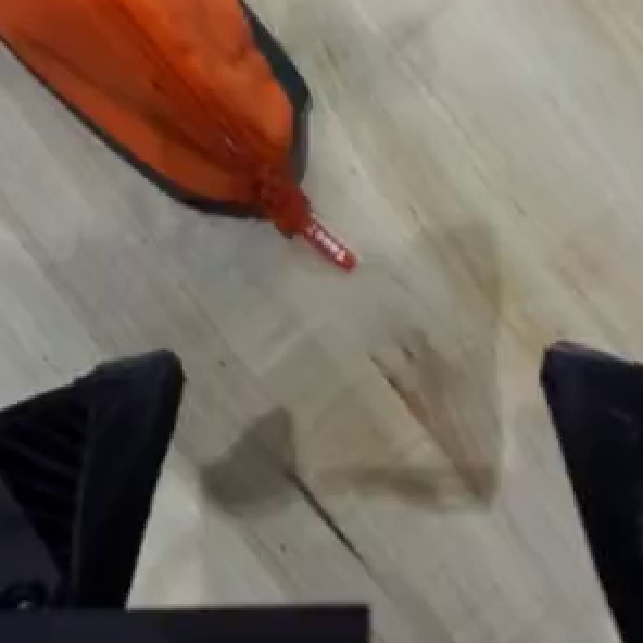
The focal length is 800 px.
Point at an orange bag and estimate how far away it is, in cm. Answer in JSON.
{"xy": [114, 9], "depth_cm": 26.8}
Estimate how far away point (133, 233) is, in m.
0.352
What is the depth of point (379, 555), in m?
0.349
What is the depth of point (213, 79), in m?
0.276
